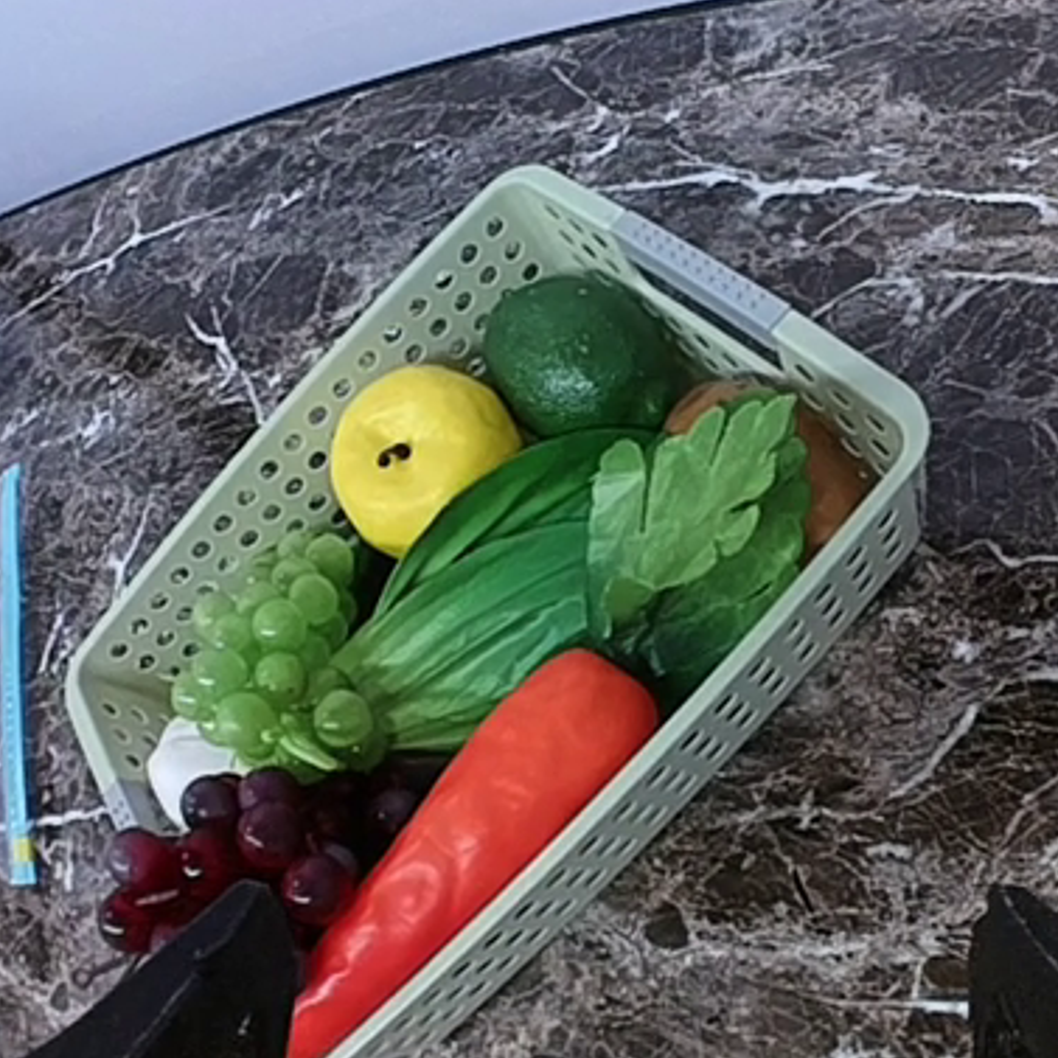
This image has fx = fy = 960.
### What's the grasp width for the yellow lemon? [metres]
0.070

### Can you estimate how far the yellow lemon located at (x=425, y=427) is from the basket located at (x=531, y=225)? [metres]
0.102

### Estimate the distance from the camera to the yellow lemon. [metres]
0.344

